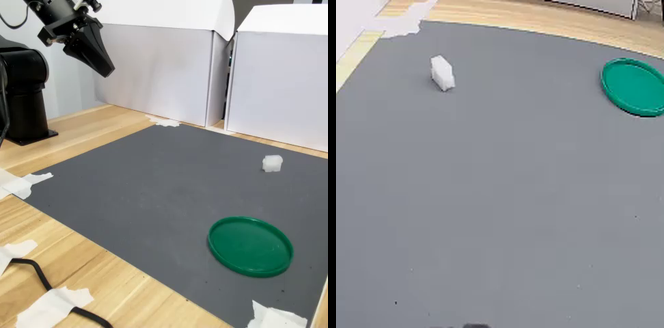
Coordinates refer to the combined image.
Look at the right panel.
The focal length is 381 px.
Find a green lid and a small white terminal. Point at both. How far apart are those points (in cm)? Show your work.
Green lid: at (638, 89), depth ≈ 33.5 cm
Small white terminal: at (443, 71), depth ≈ 34.5 cm
Offset in the image plane ≈ 19.8 cm
Depth offset = 34.5 − 33.5 = 1.0 cm
Total distance = √(offset in the image plane² + depth offset²) = √(19.8² + 1.0²) = 19.8 cm
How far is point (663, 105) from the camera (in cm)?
31.7
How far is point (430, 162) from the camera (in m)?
0.294
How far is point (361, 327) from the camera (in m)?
0.199
